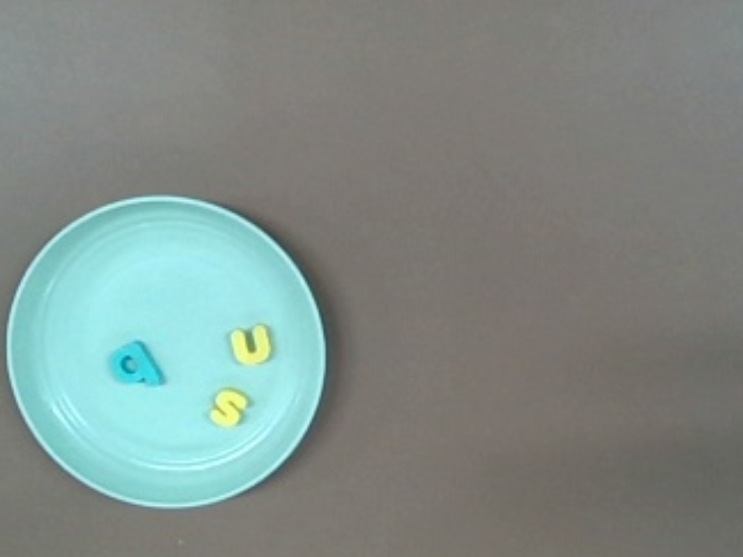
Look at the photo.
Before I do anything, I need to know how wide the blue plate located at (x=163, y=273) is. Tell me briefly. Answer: Just about 19.7 centimeters.
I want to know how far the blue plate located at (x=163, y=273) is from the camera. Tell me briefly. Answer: Roughly 56.2 centimeters.
